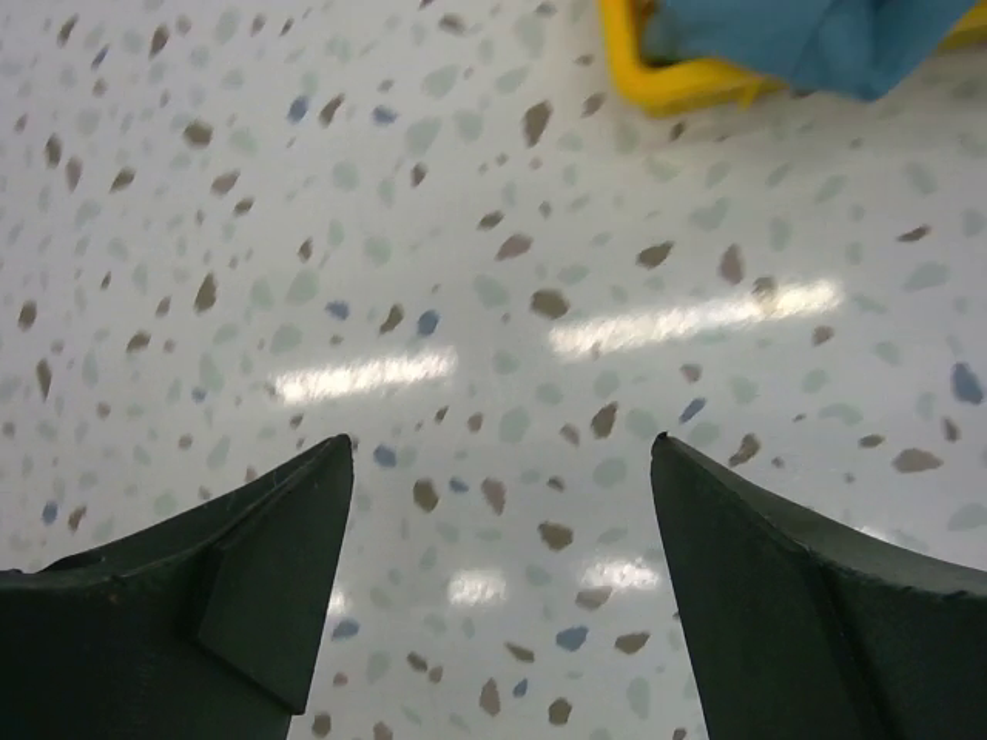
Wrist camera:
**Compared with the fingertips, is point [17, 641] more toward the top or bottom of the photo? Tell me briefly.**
Point [17, 641] is closer to the bottom edge than the fingertips.

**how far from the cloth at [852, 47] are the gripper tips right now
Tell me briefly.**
Looks like 21 cm.

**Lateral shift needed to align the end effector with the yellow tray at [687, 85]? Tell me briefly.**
Roughly 8 cm right for the yellow tray.

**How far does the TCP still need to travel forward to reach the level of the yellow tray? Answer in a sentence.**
It's 18 cm.

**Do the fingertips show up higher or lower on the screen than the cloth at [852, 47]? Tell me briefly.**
In the image, the fingertips appear lower than the cloth at [852, 47].

